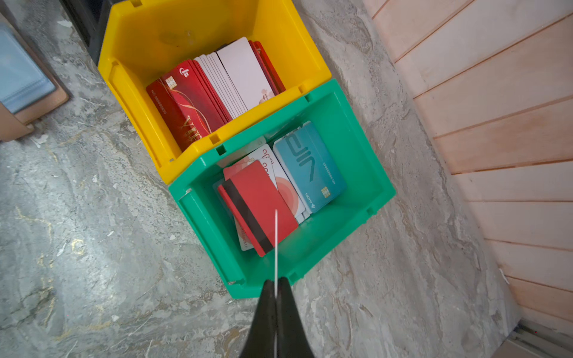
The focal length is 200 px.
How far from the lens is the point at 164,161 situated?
18.5cm

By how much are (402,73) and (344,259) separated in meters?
0.298

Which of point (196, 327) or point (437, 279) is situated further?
point (437, 279)

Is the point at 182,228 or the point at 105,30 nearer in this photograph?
the point at 105,30

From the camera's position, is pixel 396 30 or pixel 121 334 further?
pixel 396 30

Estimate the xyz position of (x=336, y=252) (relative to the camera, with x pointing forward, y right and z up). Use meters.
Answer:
(0.257, 0.082, -0.092)

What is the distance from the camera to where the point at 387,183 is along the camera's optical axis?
19.0cm

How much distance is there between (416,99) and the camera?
33.2cm

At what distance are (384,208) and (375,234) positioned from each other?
3.7 centimetres

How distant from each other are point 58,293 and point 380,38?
1.710 ft

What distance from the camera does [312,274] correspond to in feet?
0.810

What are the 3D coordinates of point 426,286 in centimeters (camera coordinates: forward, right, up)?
(28.4, 21.9, -14.7)

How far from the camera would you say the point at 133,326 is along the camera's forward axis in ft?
0.659

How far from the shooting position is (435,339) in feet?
0.919

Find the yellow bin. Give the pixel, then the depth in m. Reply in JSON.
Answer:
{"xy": [279, 46], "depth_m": 0.219}

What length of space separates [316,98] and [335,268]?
0.196 m

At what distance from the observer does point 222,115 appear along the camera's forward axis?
218 mm

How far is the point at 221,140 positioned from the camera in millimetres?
159
